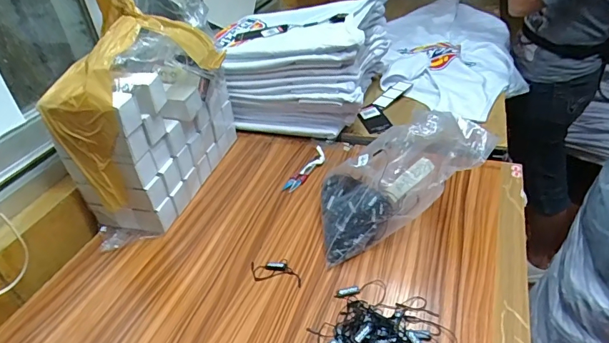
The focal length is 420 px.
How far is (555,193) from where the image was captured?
51.93 inches

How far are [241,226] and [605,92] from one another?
1366 millimetres

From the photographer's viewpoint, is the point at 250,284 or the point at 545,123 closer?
the point at 250,284

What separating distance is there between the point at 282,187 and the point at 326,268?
196 mm

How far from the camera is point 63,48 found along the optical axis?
2.428 ft

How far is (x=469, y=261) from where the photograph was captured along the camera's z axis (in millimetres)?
555

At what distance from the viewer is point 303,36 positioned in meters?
0.820

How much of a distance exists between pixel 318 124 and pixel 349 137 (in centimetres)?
6.7

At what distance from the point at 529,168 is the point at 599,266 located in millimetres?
570

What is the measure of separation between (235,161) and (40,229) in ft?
1.056

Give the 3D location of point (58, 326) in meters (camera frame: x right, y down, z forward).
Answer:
(-0.307, 0.194, 0.526)

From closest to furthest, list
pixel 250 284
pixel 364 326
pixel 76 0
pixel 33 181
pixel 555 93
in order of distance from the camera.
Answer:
pixel 364 326 < pixel 250 284 < pixel 33 181 < pixel 76 0 < pixel 555 93

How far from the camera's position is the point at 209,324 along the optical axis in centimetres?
50.8

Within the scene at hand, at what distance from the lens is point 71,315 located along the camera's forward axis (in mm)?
538

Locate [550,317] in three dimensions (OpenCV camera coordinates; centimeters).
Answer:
(51.4, 30.5, 87.8)

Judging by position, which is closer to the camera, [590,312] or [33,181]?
[33,181]

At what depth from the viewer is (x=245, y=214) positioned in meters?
0.665

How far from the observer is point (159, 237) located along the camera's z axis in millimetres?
640

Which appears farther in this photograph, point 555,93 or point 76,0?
point 555,93

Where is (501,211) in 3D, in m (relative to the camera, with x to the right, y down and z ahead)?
(0.288, 0.059, 0.616)

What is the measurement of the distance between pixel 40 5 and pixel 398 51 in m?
0.797

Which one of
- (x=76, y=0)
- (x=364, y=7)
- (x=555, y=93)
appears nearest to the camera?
(x=76, y=0)

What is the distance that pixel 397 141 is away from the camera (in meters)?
0.562
